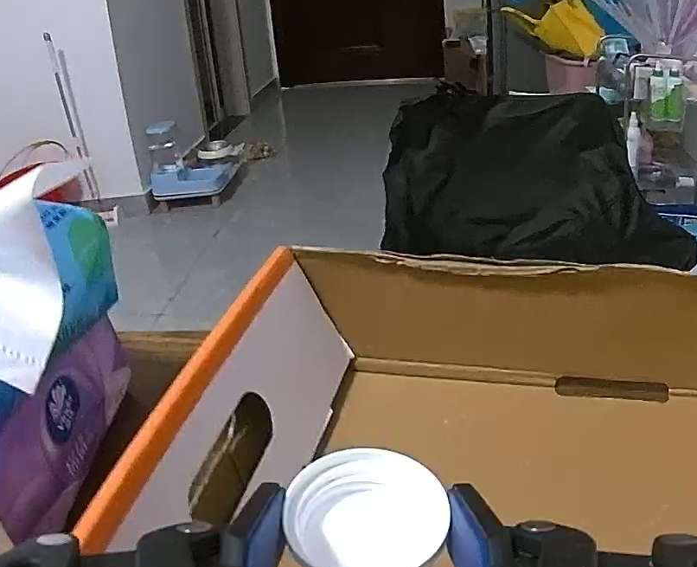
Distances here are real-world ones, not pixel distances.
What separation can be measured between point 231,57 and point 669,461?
3.668 metres

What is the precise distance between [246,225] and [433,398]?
213.2cm

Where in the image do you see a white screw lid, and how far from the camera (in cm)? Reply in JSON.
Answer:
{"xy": [367, 520], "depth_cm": 14.2}

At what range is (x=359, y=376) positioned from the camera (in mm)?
329

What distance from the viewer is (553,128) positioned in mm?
1236

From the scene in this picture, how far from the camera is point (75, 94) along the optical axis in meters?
2.369

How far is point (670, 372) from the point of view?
289mm

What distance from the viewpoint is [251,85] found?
13.155 ft

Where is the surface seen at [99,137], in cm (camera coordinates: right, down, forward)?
(-101.4, -60.9, 245.7)

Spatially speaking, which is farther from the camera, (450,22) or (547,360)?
(450,22)

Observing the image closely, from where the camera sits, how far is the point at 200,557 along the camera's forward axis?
9.9cm

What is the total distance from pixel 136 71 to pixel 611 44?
1826mm

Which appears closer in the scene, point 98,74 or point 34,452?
point 34,452

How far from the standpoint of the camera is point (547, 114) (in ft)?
4.078

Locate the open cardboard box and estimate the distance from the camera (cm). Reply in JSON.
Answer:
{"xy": [631, 455], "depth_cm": 26.3}

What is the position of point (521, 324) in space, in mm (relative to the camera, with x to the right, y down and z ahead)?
(82, 19, 299)

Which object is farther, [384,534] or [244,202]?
[244,202]

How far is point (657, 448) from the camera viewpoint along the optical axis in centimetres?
26.4

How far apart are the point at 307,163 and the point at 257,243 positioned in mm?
818
